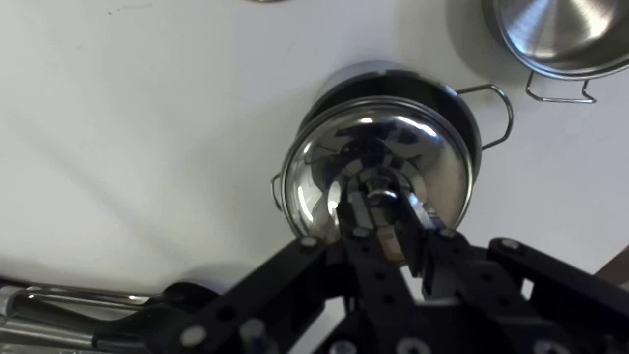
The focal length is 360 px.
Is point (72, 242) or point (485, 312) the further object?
point (72, 242)

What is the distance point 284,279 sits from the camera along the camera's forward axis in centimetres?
10.2

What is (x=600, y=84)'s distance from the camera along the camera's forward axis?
233 mm

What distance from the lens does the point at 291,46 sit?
236mm

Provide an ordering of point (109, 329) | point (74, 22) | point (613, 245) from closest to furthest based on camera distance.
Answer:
1. point (74, 22)
2. point (613, 245)
3. point (109, 329)

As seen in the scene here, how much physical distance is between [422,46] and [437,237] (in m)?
0.151

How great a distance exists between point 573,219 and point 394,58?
18.3 cm

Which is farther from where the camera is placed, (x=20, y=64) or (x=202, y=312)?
(x=20, y=64)

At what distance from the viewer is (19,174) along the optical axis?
11.39 inches

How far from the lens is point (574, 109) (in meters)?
0.240

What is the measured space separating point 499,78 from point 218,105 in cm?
19.0

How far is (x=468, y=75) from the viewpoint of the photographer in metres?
0.237

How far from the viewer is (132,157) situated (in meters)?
0.276

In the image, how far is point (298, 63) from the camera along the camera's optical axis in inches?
9.42

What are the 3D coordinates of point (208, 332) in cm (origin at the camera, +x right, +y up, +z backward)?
(-2.5, -3.6, -8.3)

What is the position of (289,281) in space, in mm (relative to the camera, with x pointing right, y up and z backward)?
(-7, -29, -100)

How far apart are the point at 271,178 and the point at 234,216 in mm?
48
